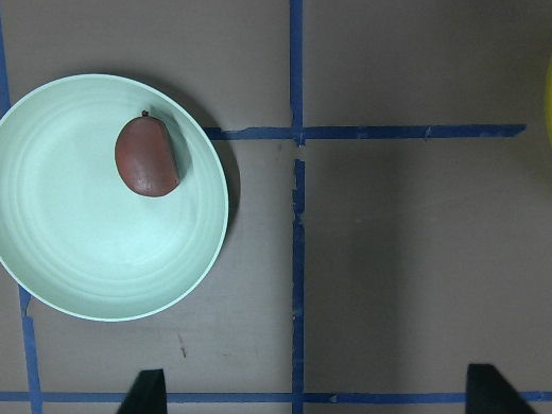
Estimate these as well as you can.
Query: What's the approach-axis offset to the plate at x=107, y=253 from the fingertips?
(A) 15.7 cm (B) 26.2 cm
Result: B
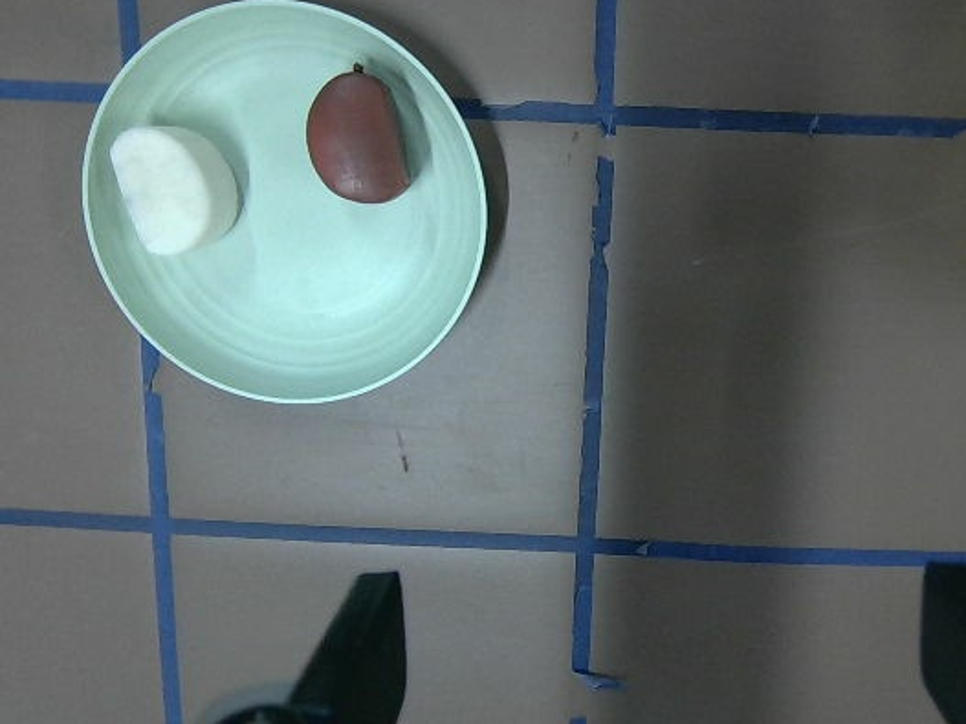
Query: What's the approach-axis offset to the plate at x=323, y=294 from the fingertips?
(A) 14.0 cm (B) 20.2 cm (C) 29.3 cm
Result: C
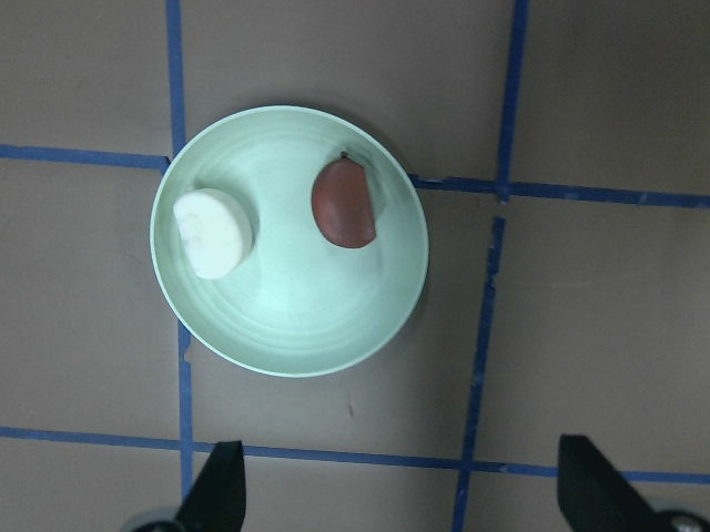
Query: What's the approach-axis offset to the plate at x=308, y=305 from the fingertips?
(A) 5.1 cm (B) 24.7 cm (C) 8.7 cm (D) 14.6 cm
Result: B
